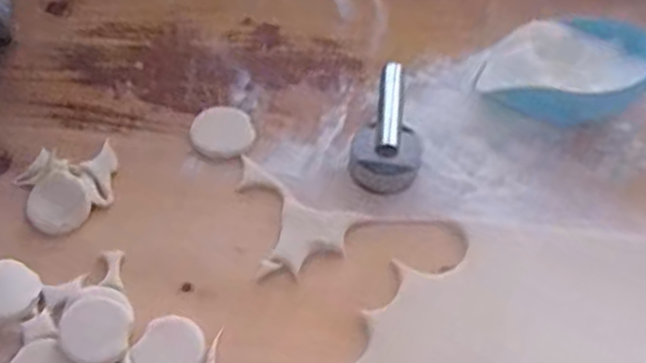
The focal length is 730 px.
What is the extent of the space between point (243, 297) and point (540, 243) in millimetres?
312

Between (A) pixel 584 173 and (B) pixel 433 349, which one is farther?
(A) pixel 584 173

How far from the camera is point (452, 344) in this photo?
72.1 cm

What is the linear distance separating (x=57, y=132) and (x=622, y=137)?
644 millimetres

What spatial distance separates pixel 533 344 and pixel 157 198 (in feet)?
1.368

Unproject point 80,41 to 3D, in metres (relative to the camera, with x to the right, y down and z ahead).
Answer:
(-0.312, -0.177, 0.928)

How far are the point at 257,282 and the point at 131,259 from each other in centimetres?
13.7

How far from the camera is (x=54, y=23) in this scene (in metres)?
0.937

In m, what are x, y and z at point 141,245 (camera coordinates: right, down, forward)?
(-0.195, 0.069, 0.767)

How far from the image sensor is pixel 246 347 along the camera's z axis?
2.327 ft

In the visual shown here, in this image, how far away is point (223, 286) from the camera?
2.456ft

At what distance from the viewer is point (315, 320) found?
0.727 meters

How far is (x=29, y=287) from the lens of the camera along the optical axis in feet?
2.348

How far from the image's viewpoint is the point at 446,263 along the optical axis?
76.3cm

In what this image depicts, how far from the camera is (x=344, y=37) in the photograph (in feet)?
3.133

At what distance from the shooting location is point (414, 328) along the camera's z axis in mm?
725

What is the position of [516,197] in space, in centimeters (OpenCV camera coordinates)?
(20.5, 2.0, 82.1)

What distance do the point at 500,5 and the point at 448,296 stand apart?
432mm

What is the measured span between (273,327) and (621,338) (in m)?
0.332
